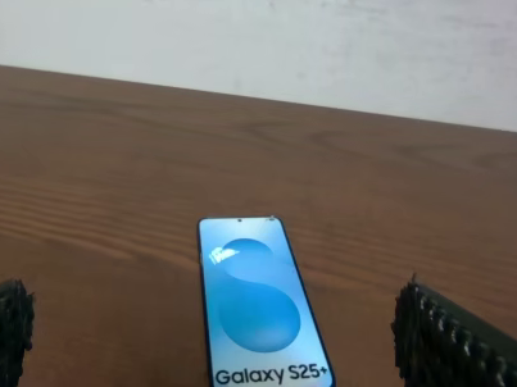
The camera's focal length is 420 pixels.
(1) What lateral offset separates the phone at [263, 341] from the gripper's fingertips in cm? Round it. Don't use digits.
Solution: Three centimetres to the right.
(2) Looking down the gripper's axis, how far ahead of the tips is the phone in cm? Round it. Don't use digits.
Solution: Twelve centimetres.
